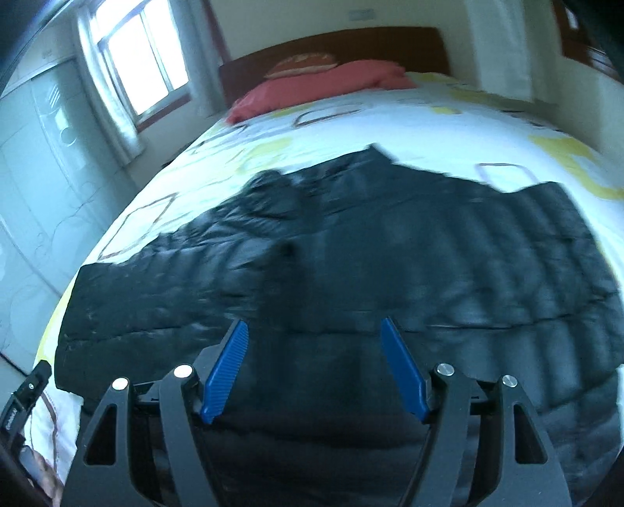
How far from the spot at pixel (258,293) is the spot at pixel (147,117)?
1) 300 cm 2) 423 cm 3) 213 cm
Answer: 3
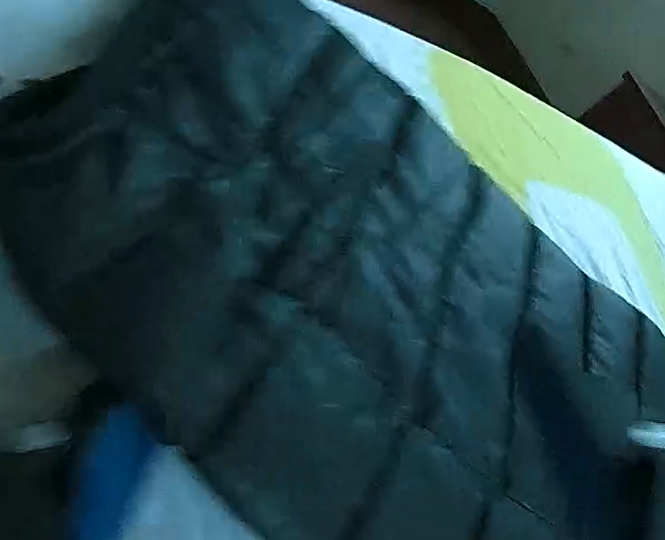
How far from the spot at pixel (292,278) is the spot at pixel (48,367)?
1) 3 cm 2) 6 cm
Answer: 2
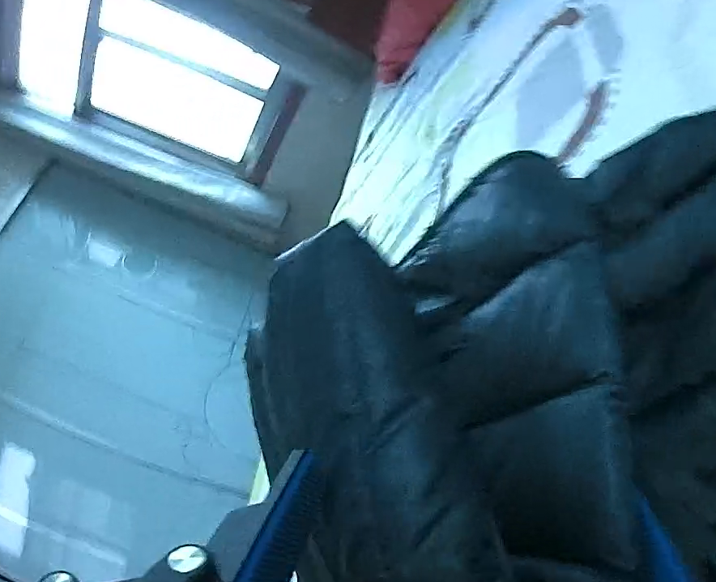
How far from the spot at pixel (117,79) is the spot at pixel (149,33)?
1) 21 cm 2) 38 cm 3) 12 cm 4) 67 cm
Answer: 2
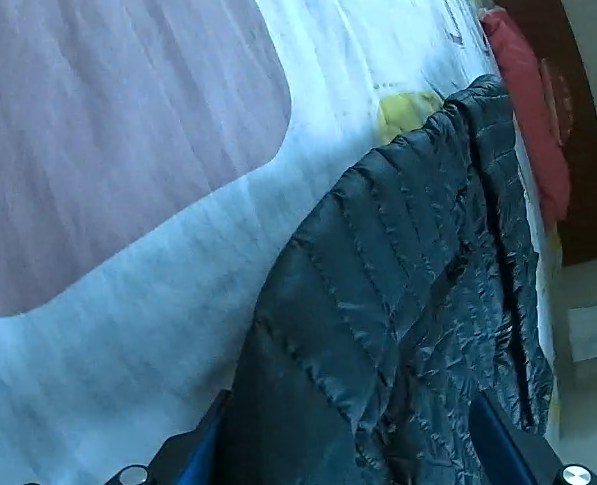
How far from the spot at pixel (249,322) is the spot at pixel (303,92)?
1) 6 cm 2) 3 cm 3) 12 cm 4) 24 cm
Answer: 3
